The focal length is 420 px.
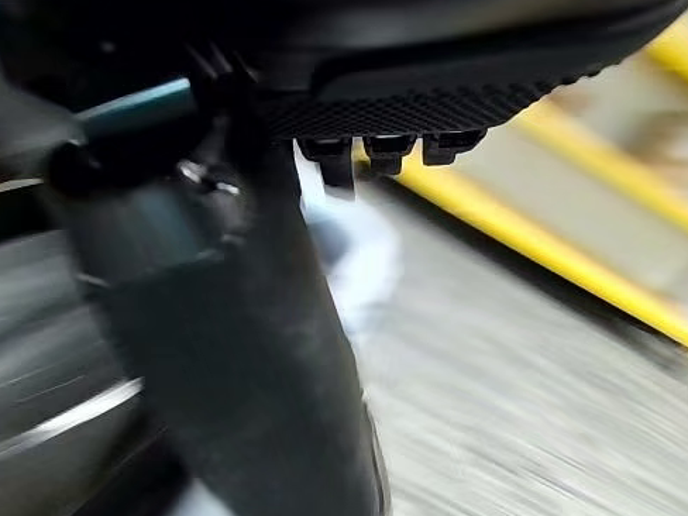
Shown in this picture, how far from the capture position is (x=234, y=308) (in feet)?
0.20

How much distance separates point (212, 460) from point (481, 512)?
0.78m

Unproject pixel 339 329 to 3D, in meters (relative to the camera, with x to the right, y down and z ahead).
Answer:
(-0.001, 0.013, 0.078)

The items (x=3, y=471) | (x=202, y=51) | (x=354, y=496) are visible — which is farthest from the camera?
(x=3, y=471)

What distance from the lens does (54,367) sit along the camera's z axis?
6.06 inches

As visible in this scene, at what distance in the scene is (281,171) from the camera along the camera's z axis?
0.07 metres

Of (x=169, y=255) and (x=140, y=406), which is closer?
(x=169, y=255)

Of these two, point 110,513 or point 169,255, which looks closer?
point 169,255

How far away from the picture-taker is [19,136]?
0.824 ft

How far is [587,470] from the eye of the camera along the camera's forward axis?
0.91m

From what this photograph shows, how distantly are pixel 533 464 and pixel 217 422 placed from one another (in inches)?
38.43

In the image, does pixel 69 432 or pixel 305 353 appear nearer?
pixel 305 353

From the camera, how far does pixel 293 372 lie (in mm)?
68

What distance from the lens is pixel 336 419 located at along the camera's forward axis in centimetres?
7.6

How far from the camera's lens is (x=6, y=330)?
164 millimetres

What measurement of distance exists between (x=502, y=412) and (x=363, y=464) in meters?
0.99

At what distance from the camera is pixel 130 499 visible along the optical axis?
15.3 centimetres

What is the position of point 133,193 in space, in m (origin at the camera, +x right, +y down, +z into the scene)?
(-0.027, -0.008, 0.055)

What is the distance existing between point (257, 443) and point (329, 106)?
0.190 ft

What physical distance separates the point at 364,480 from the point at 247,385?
3.8 cm

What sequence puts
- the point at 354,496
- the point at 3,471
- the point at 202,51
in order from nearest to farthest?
the point at 202,51 → the point at 354,496 → the point at 3,471

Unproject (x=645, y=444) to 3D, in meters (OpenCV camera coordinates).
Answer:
(0.831, 0.515, 1.103)

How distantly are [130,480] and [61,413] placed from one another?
0.03 m
